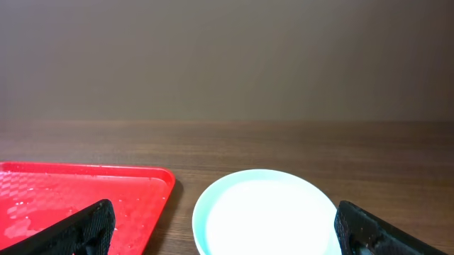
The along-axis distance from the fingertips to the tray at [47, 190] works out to 23.9 centimetres.
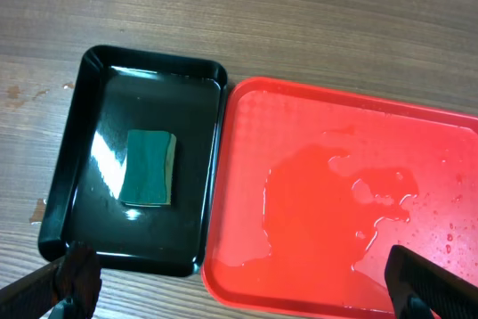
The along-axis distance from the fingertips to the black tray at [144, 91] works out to 32.8 centimetres.
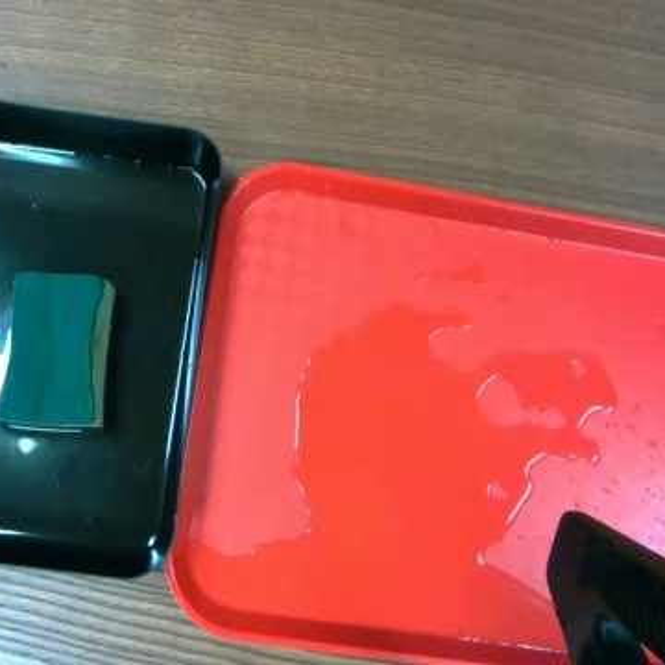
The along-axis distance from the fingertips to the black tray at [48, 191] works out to 32.8 centimetres.
